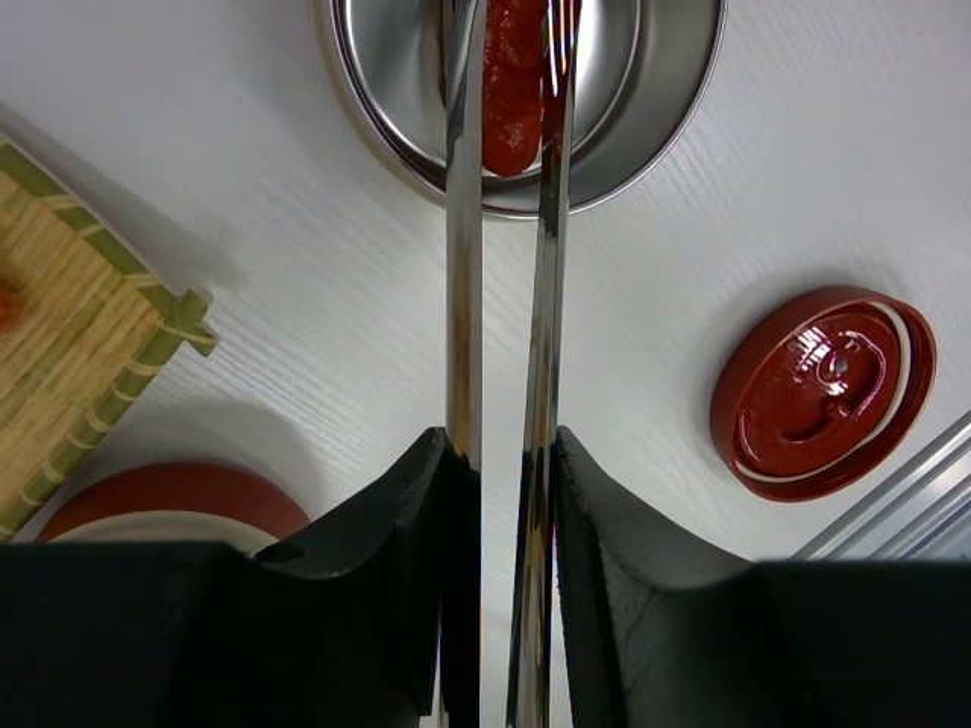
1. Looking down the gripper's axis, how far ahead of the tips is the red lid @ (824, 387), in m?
about 0.107 meters
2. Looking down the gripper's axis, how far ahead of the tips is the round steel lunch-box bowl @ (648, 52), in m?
about 0.135 meters
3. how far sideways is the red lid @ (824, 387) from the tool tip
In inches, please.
right by 6.6 inches
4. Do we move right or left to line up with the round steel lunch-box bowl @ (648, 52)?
right
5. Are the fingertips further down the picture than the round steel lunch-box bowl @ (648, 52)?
yes
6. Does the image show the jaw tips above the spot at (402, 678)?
yes
